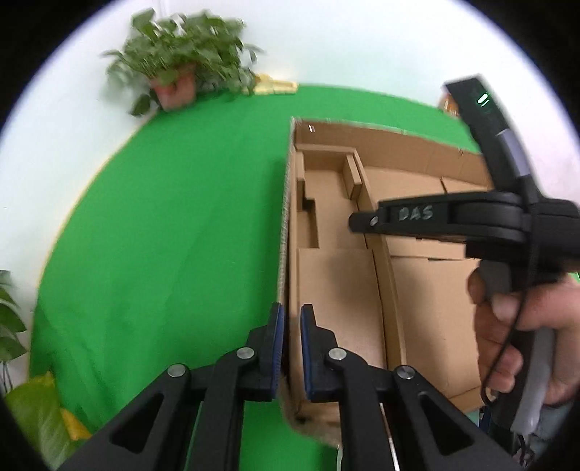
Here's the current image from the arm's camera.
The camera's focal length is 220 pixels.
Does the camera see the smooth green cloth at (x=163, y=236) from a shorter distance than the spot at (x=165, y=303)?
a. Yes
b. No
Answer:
b
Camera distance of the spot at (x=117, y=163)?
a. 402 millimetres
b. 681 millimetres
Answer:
a
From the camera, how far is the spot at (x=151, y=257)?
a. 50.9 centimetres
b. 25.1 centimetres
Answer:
b
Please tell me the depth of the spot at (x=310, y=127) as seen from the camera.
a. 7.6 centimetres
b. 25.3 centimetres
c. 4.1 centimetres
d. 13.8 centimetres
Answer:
b
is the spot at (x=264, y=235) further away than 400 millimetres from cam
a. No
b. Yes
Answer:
a
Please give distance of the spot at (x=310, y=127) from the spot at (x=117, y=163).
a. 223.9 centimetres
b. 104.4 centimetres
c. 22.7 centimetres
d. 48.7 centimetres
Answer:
d
